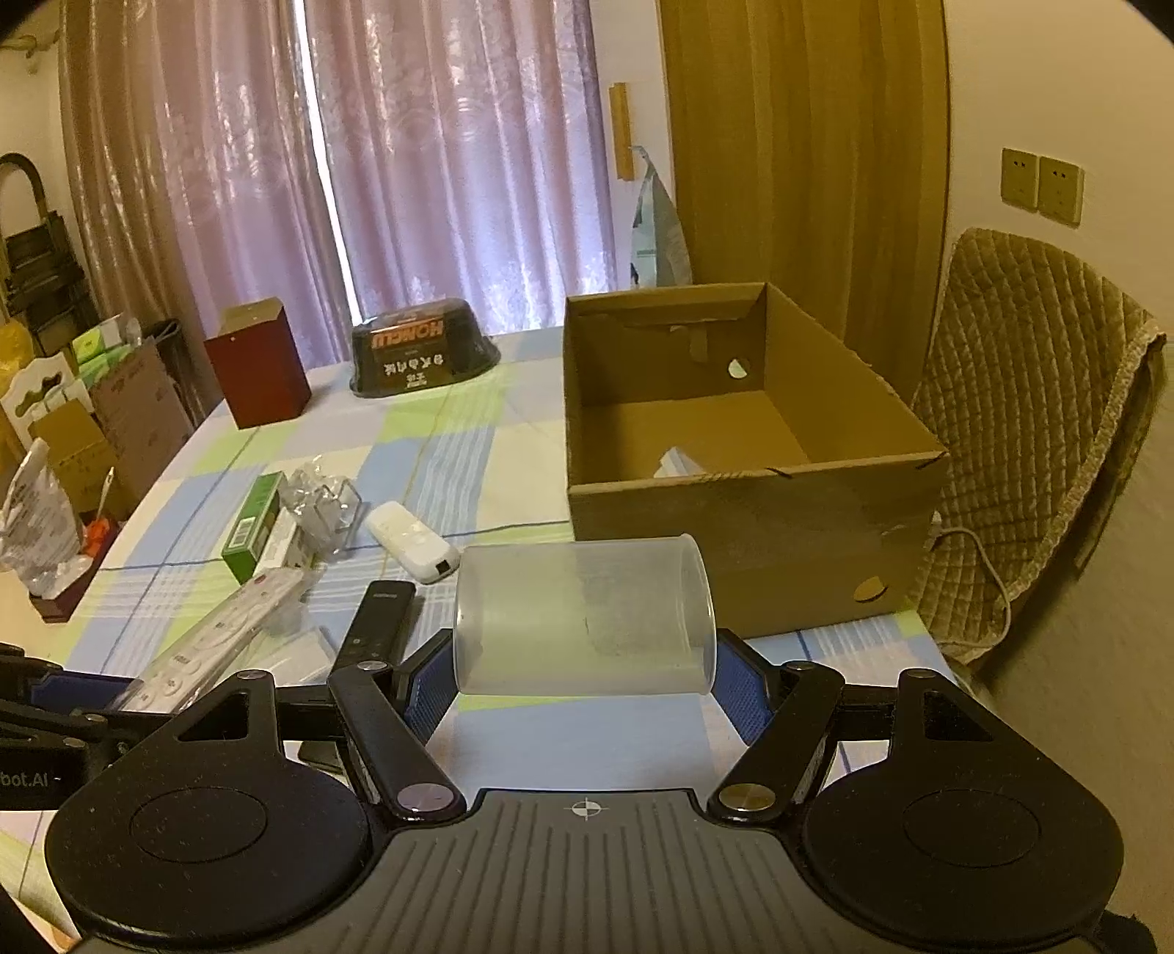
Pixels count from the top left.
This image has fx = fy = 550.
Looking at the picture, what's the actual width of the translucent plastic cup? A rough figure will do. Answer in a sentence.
Edge to edge, the translucent plastic cup spans 4cm.
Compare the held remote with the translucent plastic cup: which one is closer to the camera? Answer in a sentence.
Of the held remote and the translucent plastic cup, the one in front from the camera's view is the translucent plastic cup.
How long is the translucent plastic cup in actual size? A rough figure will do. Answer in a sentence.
The estimate for the length of the translucent plastic cup is 6cm.
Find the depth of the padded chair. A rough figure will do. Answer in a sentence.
The estimated depth of the padded chair from the camera is 56cm.
